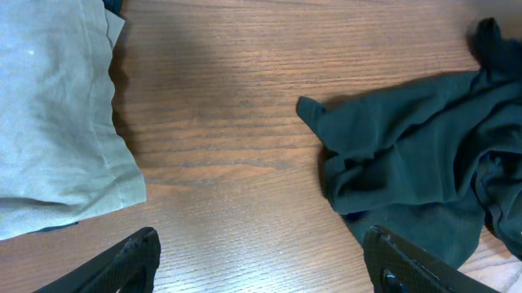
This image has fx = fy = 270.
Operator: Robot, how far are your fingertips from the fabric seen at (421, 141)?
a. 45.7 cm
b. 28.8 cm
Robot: b
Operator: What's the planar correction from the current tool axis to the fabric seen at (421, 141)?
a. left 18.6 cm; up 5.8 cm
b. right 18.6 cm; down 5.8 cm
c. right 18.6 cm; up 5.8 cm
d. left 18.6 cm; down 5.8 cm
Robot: b
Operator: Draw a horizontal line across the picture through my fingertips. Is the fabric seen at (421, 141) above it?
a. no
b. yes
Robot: b
